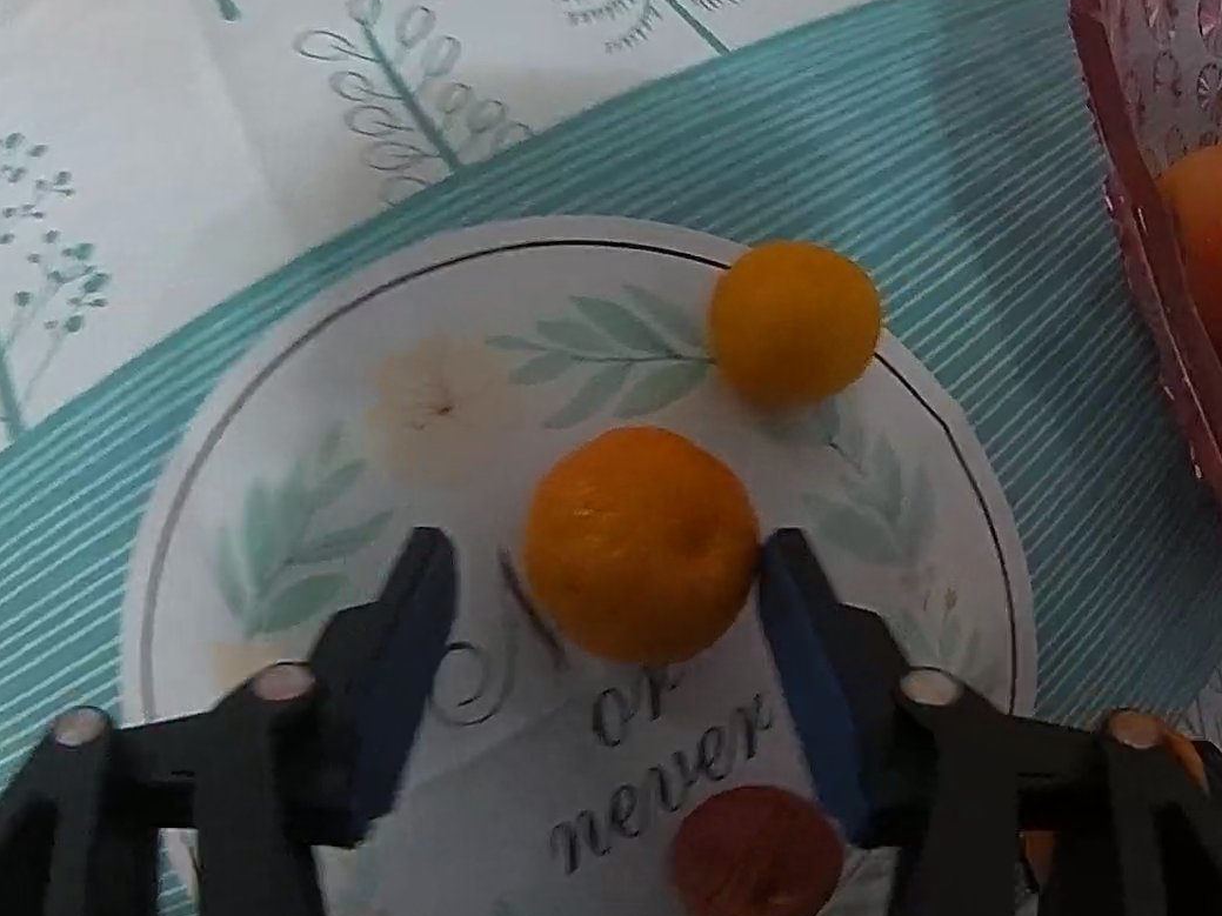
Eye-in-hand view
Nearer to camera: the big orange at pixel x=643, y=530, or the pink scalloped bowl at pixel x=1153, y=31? Pretty sure it's the big orange.
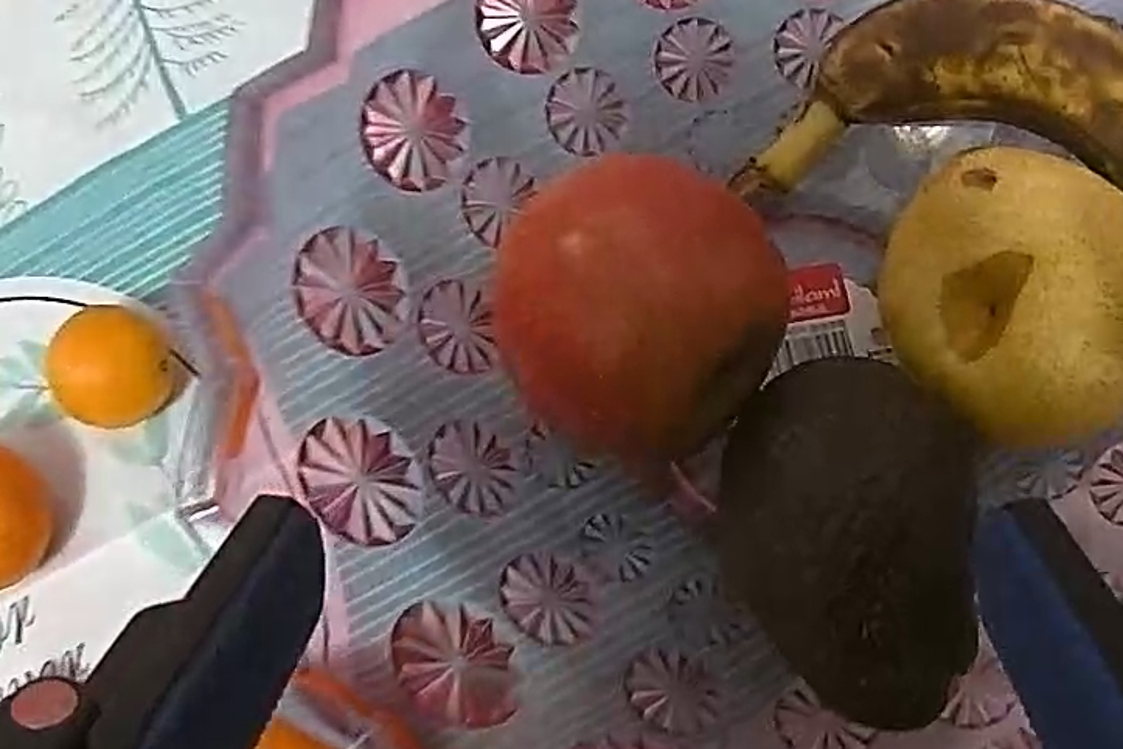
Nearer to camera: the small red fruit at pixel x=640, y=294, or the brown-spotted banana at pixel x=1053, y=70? Pretty sure it's the small red fruit.
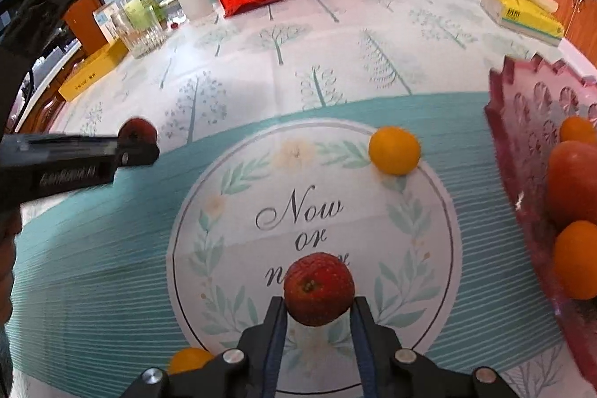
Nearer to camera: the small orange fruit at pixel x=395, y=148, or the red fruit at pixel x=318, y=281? Pretty sure it's the red fruit.
